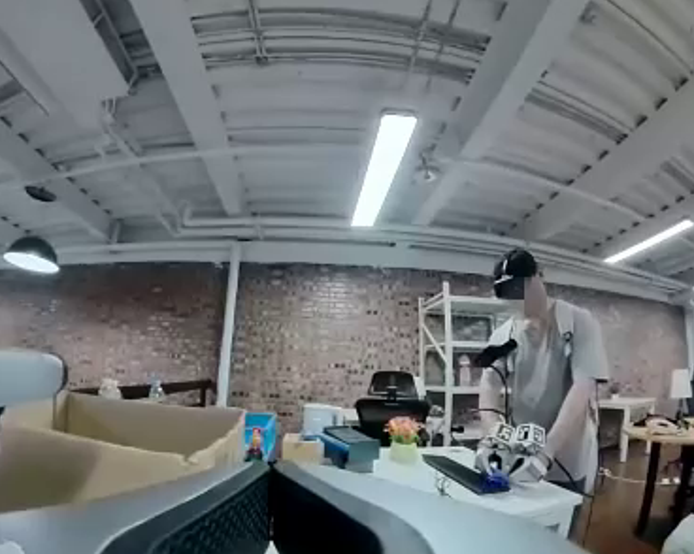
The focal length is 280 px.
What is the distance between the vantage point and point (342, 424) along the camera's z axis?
119.7 centimetres

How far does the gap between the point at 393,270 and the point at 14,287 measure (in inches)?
213.23

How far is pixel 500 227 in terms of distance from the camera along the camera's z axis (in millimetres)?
3705

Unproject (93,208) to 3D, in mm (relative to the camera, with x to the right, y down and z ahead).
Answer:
(-2917, -958, 2535)

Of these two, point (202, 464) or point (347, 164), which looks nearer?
point (202, 464)

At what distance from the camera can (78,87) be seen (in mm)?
1091

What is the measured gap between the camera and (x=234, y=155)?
7.819 ft

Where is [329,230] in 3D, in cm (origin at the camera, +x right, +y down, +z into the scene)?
(-17.7, -48.3, 300.2)

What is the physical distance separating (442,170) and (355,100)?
2.788 ft

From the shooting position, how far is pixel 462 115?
194.7 centimetres

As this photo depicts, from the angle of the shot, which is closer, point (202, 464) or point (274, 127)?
point (202, 464)

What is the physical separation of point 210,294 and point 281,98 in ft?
7.047

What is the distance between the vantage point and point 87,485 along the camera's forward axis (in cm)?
13.1

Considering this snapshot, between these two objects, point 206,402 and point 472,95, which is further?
point 206,402

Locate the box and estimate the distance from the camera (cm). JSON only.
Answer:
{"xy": [110, 430], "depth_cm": 37.4}

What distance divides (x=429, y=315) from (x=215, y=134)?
2805mm

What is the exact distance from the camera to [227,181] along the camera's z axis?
238.9 centimetres

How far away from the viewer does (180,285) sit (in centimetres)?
294.1
